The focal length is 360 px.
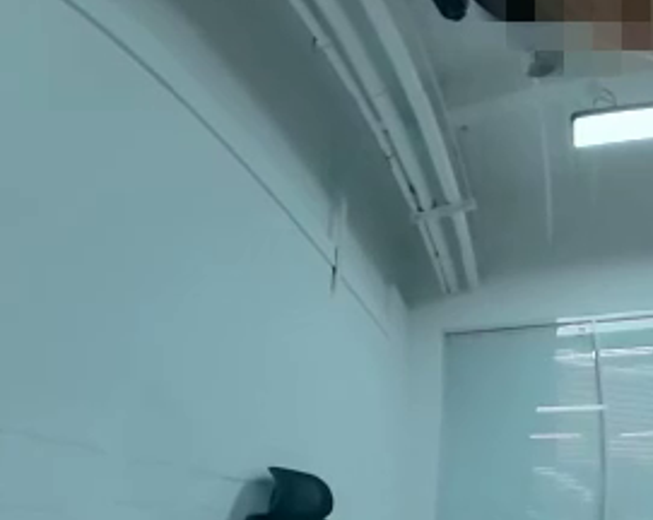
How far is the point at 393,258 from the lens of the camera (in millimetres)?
3039

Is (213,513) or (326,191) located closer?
(213,513)

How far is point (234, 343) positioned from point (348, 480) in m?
1.01

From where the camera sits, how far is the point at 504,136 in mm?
2905

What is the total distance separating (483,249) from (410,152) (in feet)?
4.76

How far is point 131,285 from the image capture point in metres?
0.81

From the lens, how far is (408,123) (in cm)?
197.7

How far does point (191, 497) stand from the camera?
29.88 inches

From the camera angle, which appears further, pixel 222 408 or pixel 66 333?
pixel 222 408

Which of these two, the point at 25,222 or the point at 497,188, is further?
the point at 497,188

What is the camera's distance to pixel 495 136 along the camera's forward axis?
2.93m

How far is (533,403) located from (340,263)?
64.06 inches

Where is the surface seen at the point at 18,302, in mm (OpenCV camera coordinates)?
(-583, 42, 549)

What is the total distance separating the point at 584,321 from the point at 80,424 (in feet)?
9.81

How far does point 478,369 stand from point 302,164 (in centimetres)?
184.1

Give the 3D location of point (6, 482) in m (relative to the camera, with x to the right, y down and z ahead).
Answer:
(-0.566, 0.361, 0.400)

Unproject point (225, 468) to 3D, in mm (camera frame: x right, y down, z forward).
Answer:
(-282, 595, 899)

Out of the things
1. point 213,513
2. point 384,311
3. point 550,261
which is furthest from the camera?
point 550,261

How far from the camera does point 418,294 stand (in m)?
3.09

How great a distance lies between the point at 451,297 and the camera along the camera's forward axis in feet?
9.68

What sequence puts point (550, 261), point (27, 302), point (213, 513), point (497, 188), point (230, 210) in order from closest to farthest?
point (27, 302), point (213, 513), point (230, 210), point (550, 261), point (497, 188)

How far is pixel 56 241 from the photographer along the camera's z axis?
662mm

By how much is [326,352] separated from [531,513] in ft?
5.72
